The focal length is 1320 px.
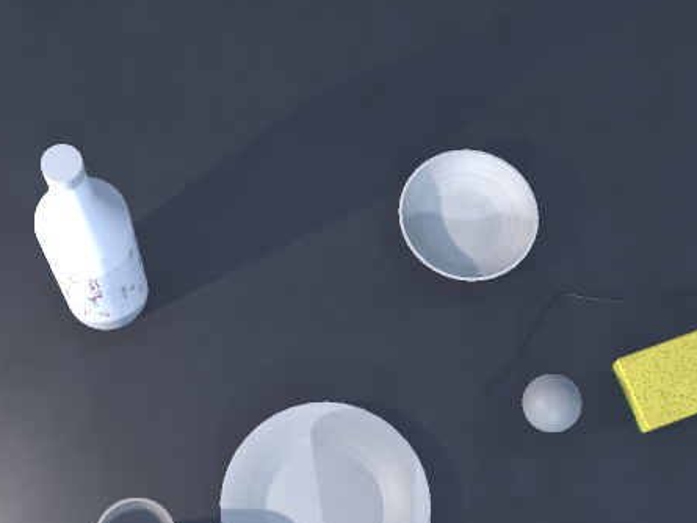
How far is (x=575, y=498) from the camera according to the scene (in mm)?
1198

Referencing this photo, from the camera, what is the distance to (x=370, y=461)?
1.191 m

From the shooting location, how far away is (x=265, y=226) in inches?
49.85

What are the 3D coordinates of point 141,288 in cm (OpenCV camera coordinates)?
(-18.8, 2.5, 119.3)

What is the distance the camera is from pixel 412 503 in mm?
1171

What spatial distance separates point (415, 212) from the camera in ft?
4.162

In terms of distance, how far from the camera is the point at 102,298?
113.4 cm

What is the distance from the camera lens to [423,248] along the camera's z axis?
1256mm

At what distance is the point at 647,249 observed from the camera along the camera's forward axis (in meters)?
1.284

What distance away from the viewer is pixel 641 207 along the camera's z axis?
1298 millimetres
